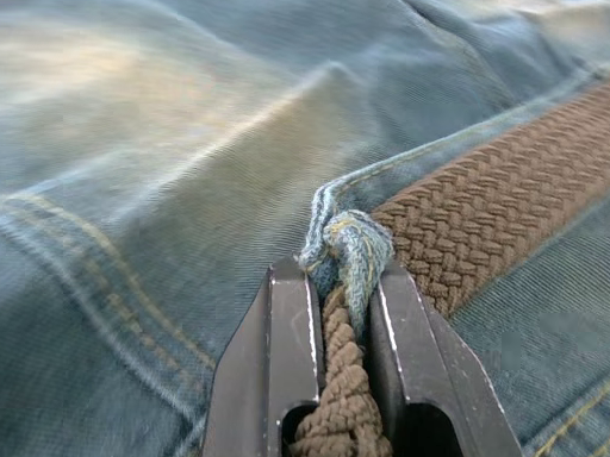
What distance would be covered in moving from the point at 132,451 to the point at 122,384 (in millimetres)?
13

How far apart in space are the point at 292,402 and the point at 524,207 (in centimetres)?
9.0

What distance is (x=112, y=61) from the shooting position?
0.623 feet

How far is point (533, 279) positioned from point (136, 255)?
0.320ft

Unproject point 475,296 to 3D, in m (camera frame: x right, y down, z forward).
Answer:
(0.041, 0.016, 0.113)

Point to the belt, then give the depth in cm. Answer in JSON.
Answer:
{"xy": [346, 429], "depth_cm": 5.8}

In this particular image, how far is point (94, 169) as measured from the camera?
135 mm

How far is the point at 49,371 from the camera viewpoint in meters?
0.09

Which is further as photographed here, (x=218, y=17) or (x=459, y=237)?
(x=218, y=17)

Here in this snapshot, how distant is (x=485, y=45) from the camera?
220 mm

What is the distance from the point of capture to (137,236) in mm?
111

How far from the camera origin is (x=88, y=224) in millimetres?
112

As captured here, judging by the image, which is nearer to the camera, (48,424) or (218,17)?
(48,424)

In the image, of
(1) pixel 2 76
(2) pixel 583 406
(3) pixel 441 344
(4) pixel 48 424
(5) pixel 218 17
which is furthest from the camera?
(5) pixel 218 17

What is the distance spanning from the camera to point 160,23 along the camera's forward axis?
0.704ft

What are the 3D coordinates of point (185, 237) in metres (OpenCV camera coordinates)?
(-0.030, 0.002, 0.117)

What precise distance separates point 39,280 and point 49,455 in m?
0.04

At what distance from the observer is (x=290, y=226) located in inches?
5.08
